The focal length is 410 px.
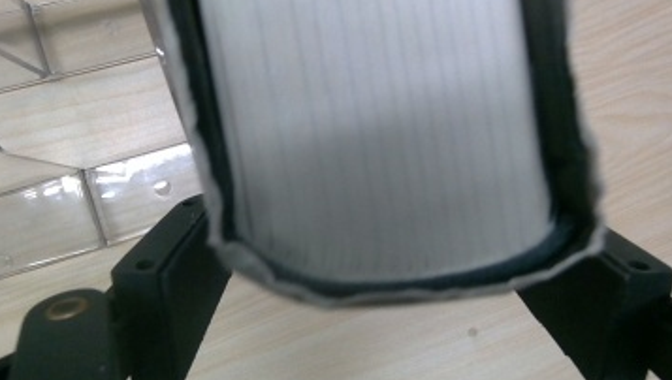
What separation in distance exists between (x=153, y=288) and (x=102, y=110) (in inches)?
8.12

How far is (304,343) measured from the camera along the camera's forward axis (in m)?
0.253

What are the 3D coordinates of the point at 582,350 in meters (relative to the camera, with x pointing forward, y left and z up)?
(0.077, -0.046, -0.030)

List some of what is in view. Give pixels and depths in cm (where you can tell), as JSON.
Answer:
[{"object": "holder", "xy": [14, 219], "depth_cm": 22.4}, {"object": "book", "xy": [371, 125]}]

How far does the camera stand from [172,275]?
6.9 centimetres

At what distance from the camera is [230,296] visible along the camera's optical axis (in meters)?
0.245

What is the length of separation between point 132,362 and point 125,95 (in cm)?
20.5

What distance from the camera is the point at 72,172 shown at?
0.754 feet

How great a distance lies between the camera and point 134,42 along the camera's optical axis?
9.26 inches

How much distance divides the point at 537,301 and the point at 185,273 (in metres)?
0.075

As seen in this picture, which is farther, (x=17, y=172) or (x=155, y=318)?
(x=17, y=172)

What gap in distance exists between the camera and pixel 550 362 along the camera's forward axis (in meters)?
0.283

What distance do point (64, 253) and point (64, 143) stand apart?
62 millimetres

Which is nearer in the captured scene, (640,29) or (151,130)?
(151,130)

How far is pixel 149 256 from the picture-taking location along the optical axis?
0.071 m

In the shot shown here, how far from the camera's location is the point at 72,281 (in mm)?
230

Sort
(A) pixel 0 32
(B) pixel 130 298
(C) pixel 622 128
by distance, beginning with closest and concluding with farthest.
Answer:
(B) pixel 130 298, (A) pixel 0 32, (C) pixel 622 128

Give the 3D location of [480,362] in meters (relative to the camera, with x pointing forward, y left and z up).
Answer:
(0.274, -0.097, -0.115)
